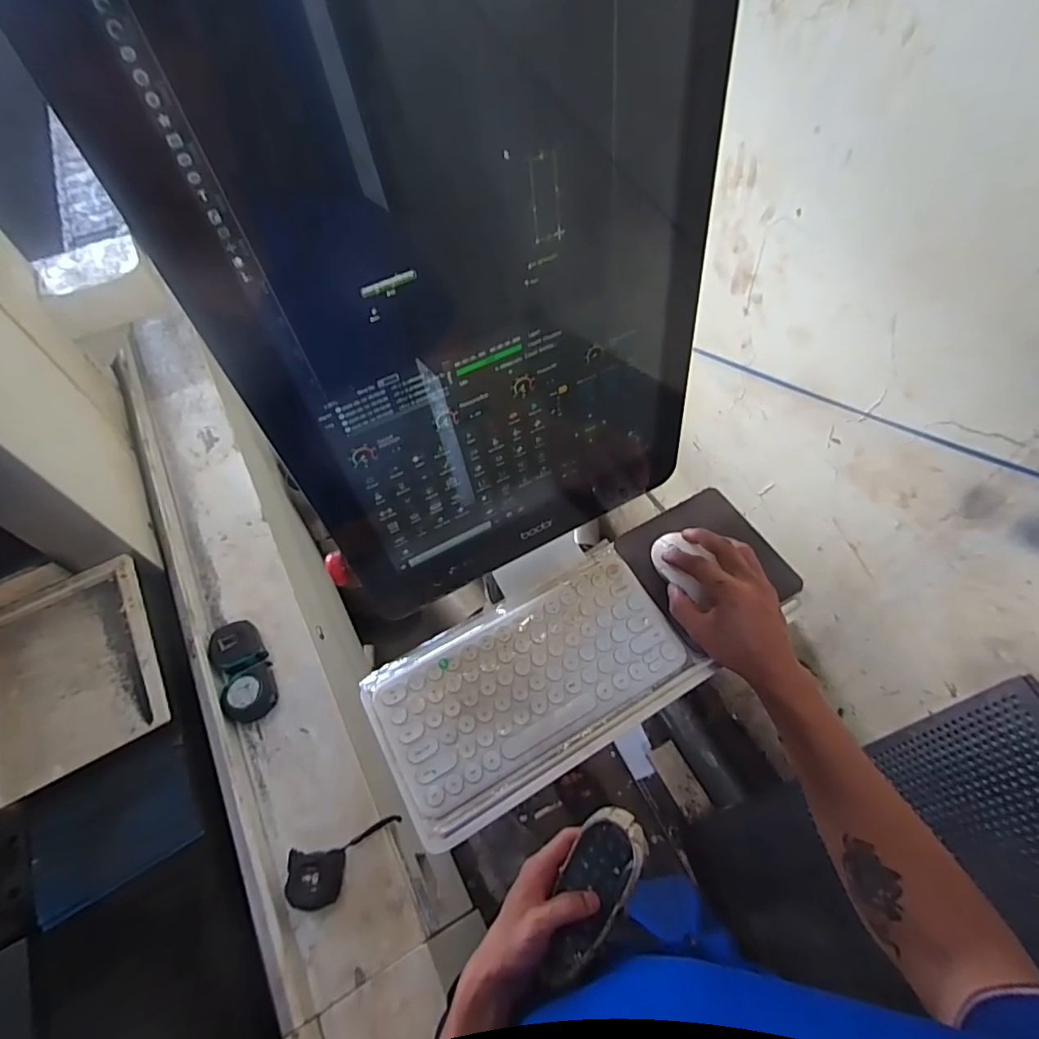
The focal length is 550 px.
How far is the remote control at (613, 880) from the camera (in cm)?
47.6
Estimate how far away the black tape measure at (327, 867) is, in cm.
70.9
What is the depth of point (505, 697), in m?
0.516
